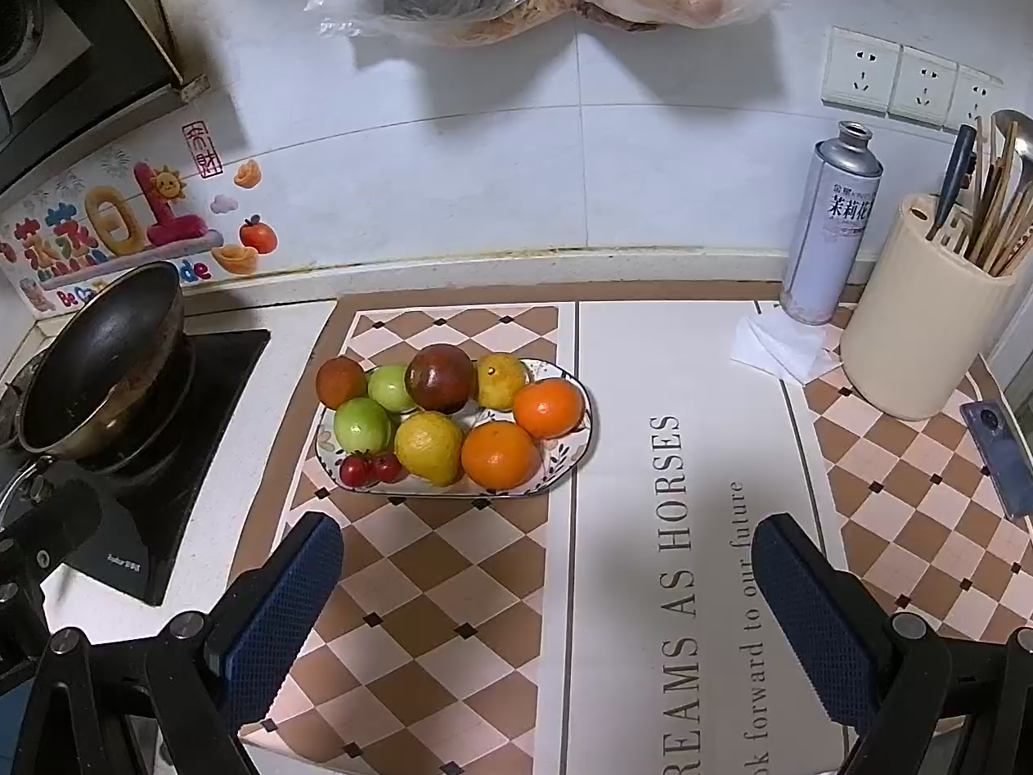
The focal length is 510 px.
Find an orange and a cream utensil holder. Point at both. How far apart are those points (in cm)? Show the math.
Orange: pixel (500, 454), depth ~ 41.6 cm
Cream utensil holder: pixel (927, 310), depth ~ 36.5 cm
Offset across the image ~ 40.8 cm
Depth offset = 41.6 - 36.5 = 5.1 cm
Total distance = sqrt(offset across the image**2 + depth offset**2) = sqrt(40.8**2 + 5.1**2) = 41.1 cm
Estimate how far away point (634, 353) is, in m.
0.551
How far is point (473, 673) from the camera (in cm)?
34.5
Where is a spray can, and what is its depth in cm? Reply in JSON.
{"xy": [846, 170], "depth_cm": 41.0}
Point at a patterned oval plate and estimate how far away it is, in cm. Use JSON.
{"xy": [559, 454], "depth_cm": 46.1}
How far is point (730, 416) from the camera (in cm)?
48.5
